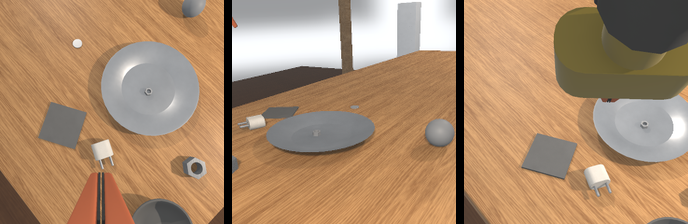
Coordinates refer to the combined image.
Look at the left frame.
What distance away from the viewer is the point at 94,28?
1.124ft

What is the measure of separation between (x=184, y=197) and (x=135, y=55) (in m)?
0.280

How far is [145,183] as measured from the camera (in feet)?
0.971

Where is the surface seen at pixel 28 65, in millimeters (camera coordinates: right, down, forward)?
(-170, -96, 320)

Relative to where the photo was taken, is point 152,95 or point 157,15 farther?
point 157,15

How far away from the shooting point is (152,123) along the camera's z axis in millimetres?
304

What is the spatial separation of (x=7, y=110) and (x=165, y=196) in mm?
337

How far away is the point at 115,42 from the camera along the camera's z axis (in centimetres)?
34.0

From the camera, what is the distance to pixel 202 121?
32.2 centimetres

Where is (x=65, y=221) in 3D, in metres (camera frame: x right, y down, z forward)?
(-0.081, 0.191, 0.277)

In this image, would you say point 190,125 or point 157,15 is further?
point 157,15

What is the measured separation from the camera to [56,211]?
0.278 metres

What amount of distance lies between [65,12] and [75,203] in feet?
1.262

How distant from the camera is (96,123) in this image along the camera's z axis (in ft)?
1.013

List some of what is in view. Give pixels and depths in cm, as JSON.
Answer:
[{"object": "charger", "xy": [102, 151], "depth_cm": 28.0}, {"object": "tile", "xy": [62, 125], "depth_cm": 30.1}, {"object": "ball", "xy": [193, 6], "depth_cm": 32.5}, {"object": "nut", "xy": [149, 90], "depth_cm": 31.8}, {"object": "plate", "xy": [156, 76], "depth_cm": 32.8}, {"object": "coin", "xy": [77, 43], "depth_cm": 33.2}]

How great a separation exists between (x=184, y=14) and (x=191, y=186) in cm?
34.1

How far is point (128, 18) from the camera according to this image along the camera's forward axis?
0.351 m
